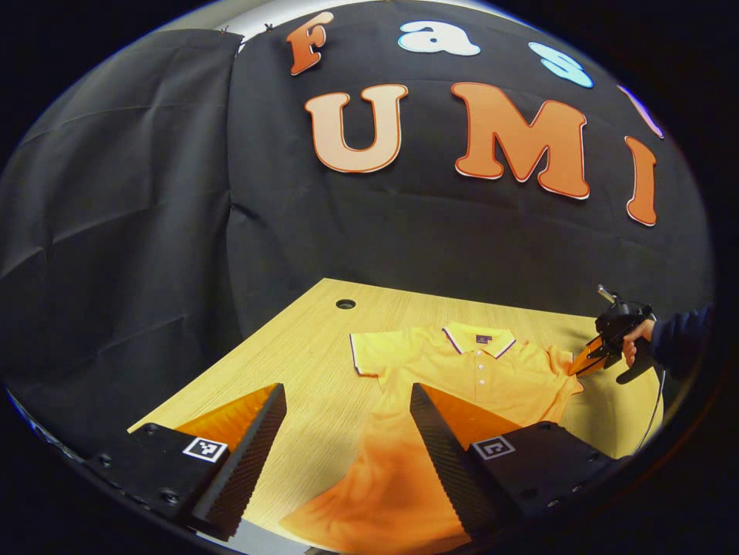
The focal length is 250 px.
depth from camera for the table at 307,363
It's 439 mm away.

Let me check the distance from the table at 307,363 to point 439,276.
476 mm

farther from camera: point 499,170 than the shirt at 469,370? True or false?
true

